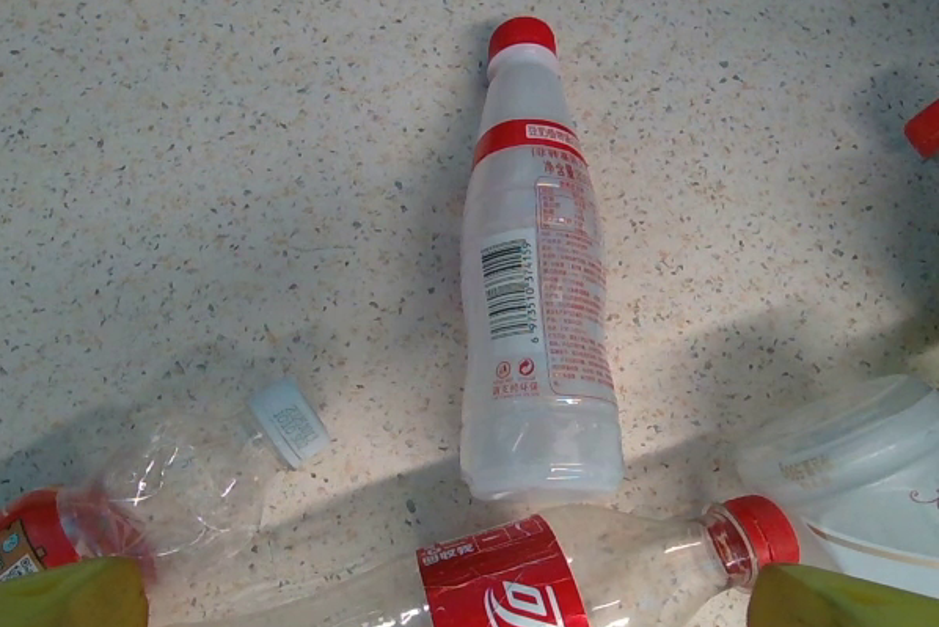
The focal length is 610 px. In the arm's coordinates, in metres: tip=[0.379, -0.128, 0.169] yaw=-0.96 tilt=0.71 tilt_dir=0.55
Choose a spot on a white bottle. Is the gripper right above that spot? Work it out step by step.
White bottle: at (539, 417)
Spot straight below the gripper: (429, 555)
Error right in the image ≈ 0.034 m
Error up in the image ≈ 0.043 m
Image right, in the arm's axes = (cos(yaw), sin(yaw)) = (cos(-0.96), sin(-0.96)) = (0.574, -0.819)
Image up, in the arm's axes = (-sin(yaw), cos(yaw)) = (0.819, 0.574)
Move = error right × image right + error up × image up = 0.034 × (0.574, -0.819) + 0.043 × (0.819, 0.574) = (0.055, -0.003) m
Target = tip + move = (0.379, -0.128) + (0.055, -0.003) = (0.434, -0.131) m
Length of the move = √(0.055² + (-0.003)²) = 0.055 m
Lined up (within 0.02 m)? 0.055 ≥ 0.02, so no
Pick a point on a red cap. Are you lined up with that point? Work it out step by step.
Red cap: at (515, 32)
Spot straight below the gripper: (429, 555)
Error right in the image ≈ 0.036 m
Error up in the image ≈ 0.213 m
Image right, in the arm's axes = (cos(yaw), sin(yaw)) = (cos(-0.96), sin(-0.96)) = (0.574, -0.819)
Image up, in the arm's axes = (-sin(yaw), cos(yaw)) = (0.819, 0.574)
Move = error right × image right + error up × image up = 0.036 × (0.574, -0.819) + 0.213 × (0.819, 0.574) = (0.195, 0.093) m
Target = tip + move = (0.379, -0.128) + (0.195, 0.093) = (0.574, -0.035) m
Length of the move = √(0.195² + 0.093²) = 0.216 m
Lined up (within 0.02 m)? 0.216 ≥ 0.02, so no
